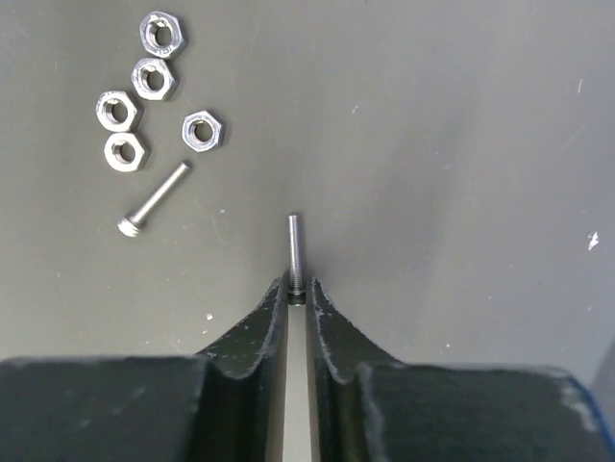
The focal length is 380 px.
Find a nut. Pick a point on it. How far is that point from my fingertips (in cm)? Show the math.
Where the fingertips would meet: at (298, 285), depth ≈ 14.9 cm
Nut: at (110, 100), depth ≈ 13.1 cm
Forward = object depth − fingertip depth = 13.1 − 14.9 = -1.8 cm
Right of the fingertips ≈ -6.6 cm
Down from the fingertips ≈ -6.7 cm
Distance = √(forward² + right² + down²) = √((-1.8)² + (-6.6)² + (-6.7)²) = 9.6 cm
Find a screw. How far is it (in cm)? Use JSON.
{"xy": [131, 225], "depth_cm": 14.5}
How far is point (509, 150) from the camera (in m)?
0.14
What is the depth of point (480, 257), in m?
0.15
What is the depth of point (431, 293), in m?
0.15
